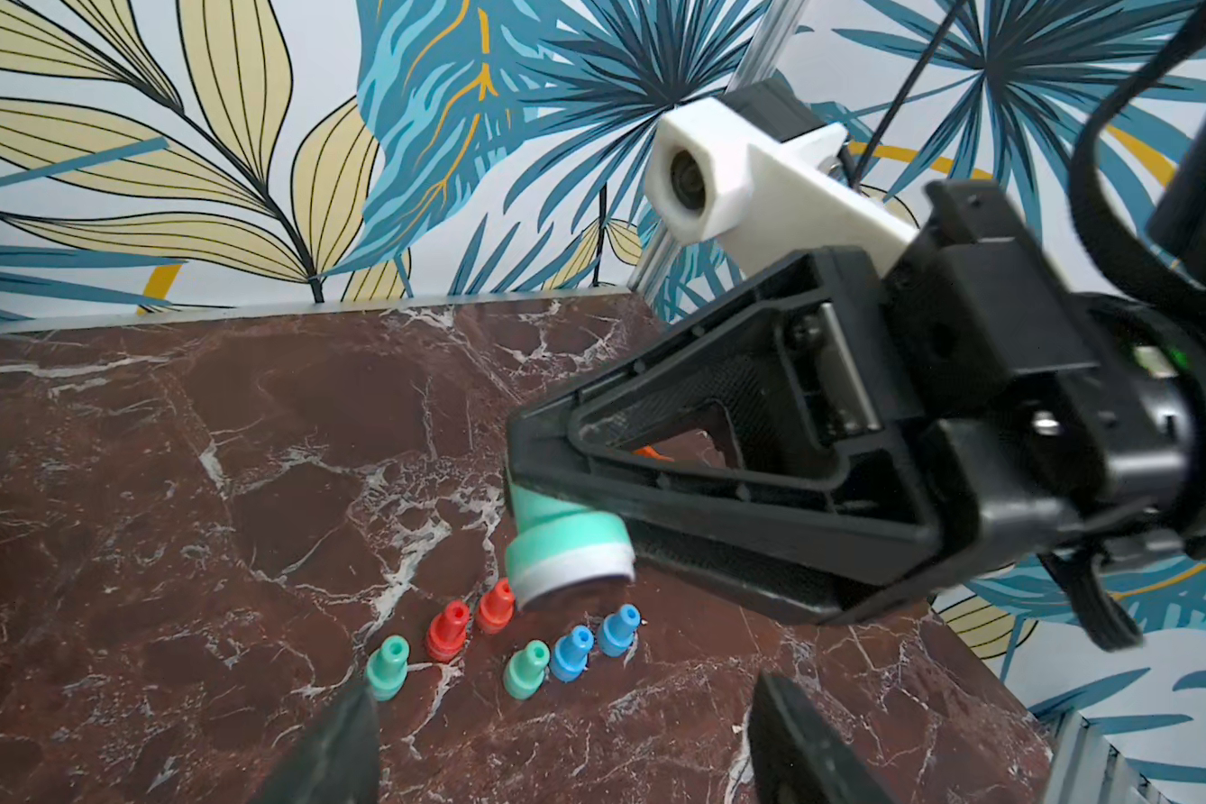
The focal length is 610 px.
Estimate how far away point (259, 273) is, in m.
0.611
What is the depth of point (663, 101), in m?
0.807
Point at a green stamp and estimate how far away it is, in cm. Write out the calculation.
Position in the image: (568, 549)
Edges: (507, 546), (618, 516)
Span in pixels = sqrt((618 - 507)^2 + (546 - 516)^2) = 115 px
Real span: about 2.3 cm
Distance = focal length * real span / span in pixels = 610 * 2.3 / 115 = 12.2 cm
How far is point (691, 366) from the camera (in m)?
0.135
